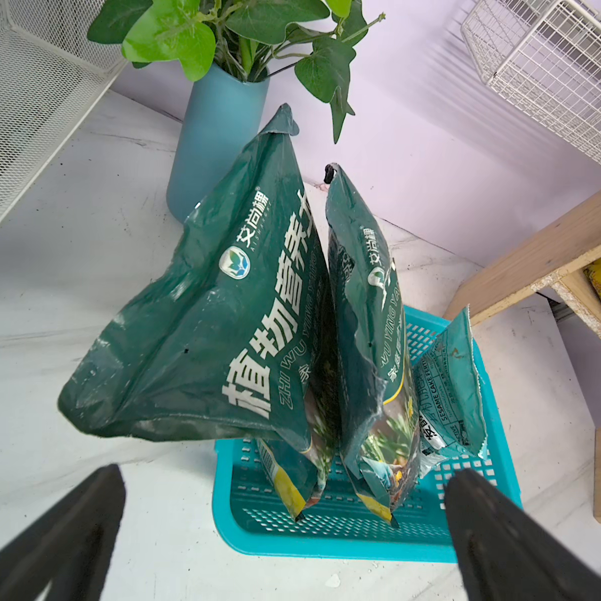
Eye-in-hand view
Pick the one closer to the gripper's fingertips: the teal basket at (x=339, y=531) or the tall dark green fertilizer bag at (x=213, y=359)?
The tall dark green fertilizer bag.

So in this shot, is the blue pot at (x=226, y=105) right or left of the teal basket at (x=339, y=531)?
Left.

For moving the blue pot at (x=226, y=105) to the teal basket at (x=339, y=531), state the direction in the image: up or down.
Down.

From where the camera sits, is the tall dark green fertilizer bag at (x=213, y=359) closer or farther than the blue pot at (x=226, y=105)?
Closer.

